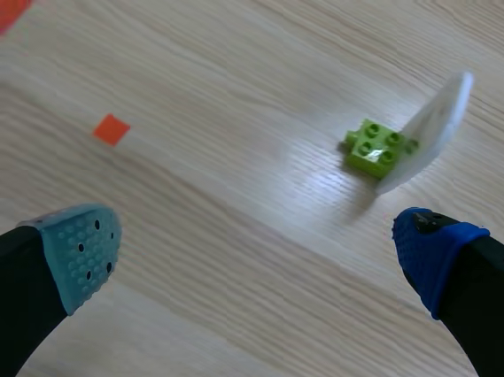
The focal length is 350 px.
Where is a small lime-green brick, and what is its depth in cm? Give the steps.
Location: (375, 146)
Edges: (362, 170), (381, 125)
Apparent size = √((381 − 362)² + (170 − 125)²) = 49 px
True size ≈ 3.6 cm
Depth = focal length × true size ÷ apparent size = 350 × 3.6 ÷ 49 = 25.7 cm
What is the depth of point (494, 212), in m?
0.288
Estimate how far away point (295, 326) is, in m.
0.244
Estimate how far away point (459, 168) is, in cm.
29.2
